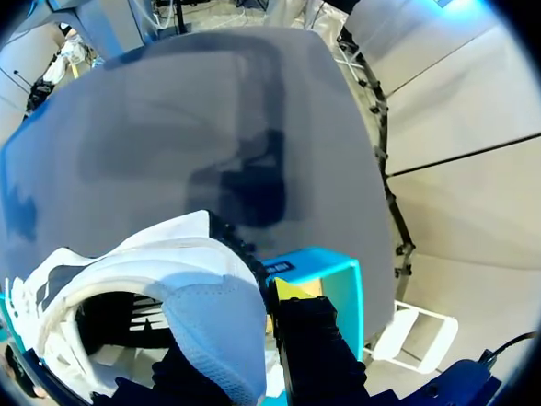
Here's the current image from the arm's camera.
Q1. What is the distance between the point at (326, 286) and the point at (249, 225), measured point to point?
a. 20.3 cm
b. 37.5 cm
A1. a. 20.3 cm

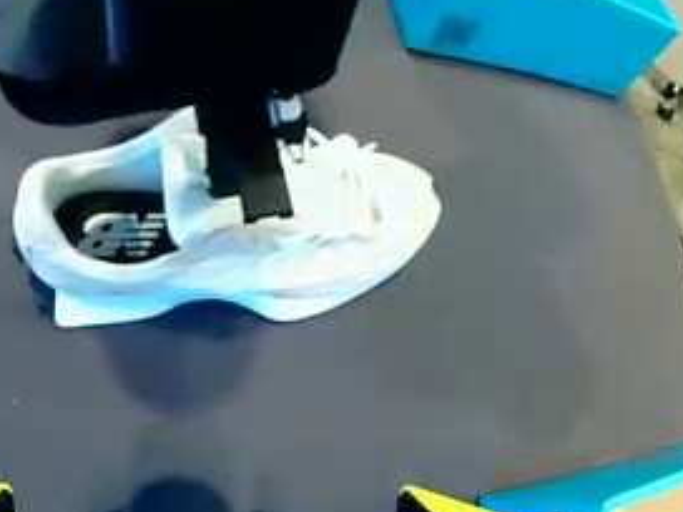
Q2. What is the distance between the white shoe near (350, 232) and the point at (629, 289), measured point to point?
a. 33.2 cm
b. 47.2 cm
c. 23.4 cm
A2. a. 33.2 cm

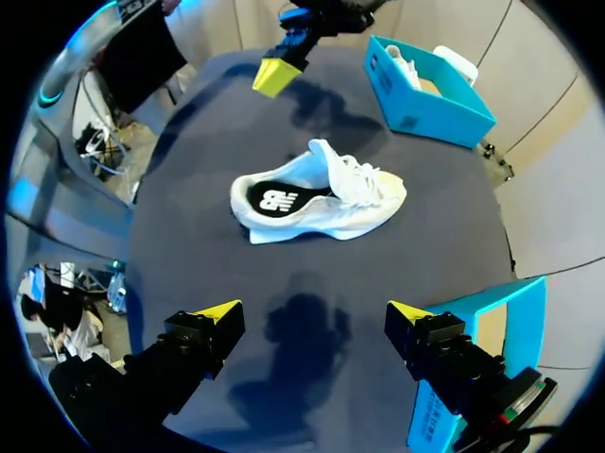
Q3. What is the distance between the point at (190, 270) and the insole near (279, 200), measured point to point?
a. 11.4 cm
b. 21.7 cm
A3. b. 21.7 cm

